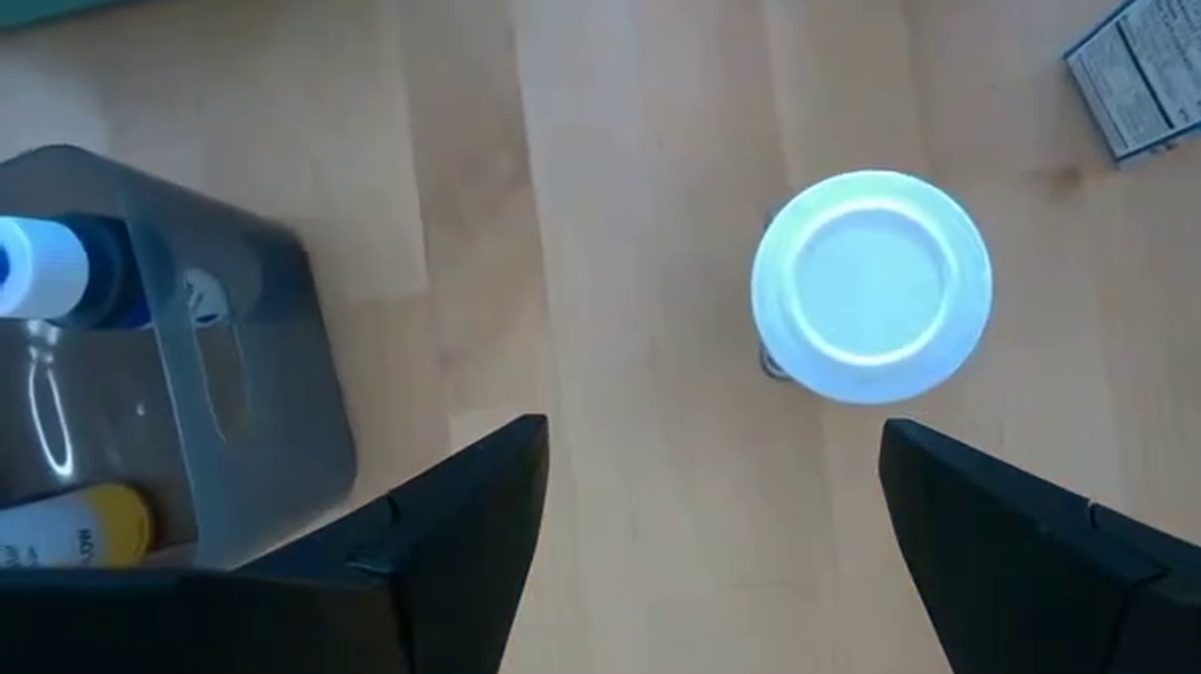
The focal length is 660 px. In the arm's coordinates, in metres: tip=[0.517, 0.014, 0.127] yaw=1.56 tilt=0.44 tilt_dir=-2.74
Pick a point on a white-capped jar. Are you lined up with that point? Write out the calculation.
White-capped jar: pixel (868, 287)
Spot straight below the gripper: (748, 401)
Offset right in the image: about 0.029 m
Offset up in the image: about 0.027 m
Image right, in the arm's axes = (cos(yaw), sin(yaw)) = (cos(1.56), sin(1.56)) = (0.011, 1.000)
Image up, in the arm's axes = (-sin(yaw), cos(yaw)) = (-1.000, 0.011)
Move = offset right * image right + offset up * image up = 0.029 * (0.011, 1.000) + 0.027 * (-1.000, 0.011) = (-0.027, 0.029) m
Goal = tip + move = (0.517, 0.014) + (-0.027, 0.029) = (0.490, 0.043) m
Distance to move = sqrt((-0.027)^2 + 0.029^2) = 0.040 m
Lined up (within 0.02 m)? 0.040 >= 0.02, so no
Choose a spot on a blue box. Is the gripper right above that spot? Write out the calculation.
Blue box: pixel (1191, 53)
Spot straight below the gripper: (748, 401)
Offset right in the image: about 0.112 m
Offset up in the image: about 0.088 m
Image right, in the arm's axes = (cos(yaw), sin(yaw)) = (cos(1.56), sin(1.56)) = (0.011, 1.000)
Image up, in the arm's axes = (-sin(yaw), cos(yaw)) = (-1.000, 0.011)
Move = offset right * image right + offset up * image up = 0.112 * (0.011, 1.000) + 0.088 * (-1.000, 0.011) = (-0.087, 0.113) m
Goal = tip + move = (0.517, 0.014) + (-0.087, 0.113) = (0.430, 0.127) m
Distance to move = sqrt((-0.087)^2 + 0.113^2) = 0.143 m
Lined up (within 0.02 m)? 0.143 >= 0.02, so no
